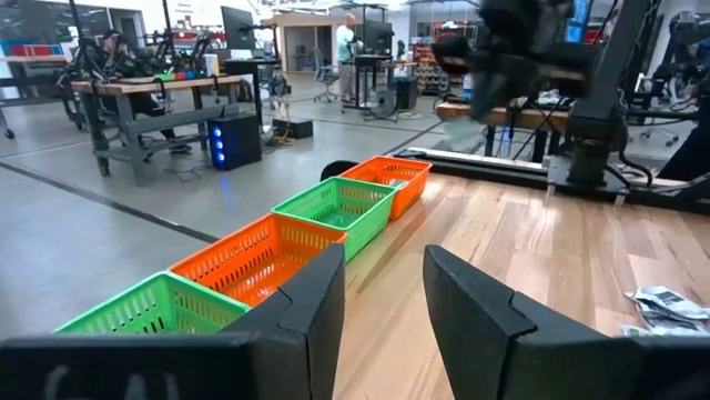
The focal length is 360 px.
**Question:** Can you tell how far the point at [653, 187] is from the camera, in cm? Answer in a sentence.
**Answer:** Measured from the camera, the point at [653, 187] is 63 centimetres away.

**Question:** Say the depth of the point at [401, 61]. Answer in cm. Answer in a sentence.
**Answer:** From the lens, the point at [401, 61] is about 523 centimetres away.

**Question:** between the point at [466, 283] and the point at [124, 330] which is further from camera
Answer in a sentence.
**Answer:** Depth comparison of the point at [466, 283] and the point at [124, 330]: the farther is the point at [124, 330].

